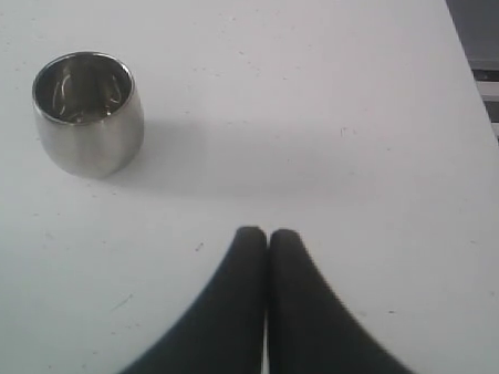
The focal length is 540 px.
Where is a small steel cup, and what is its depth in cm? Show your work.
Location: (84, 92)
Edges: (76, 53), (101, 177)
Span in the image = √((101 - 76)² + (177 - 53)²) = 126 px
Physical span ≈ 9.2 cm
Depth = focal length × physical span / span in the image = 540 × 9.2 / 126 = 39.4 cm
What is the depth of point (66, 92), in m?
0.40
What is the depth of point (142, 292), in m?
0.37
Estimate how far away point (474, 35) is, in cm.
126.8
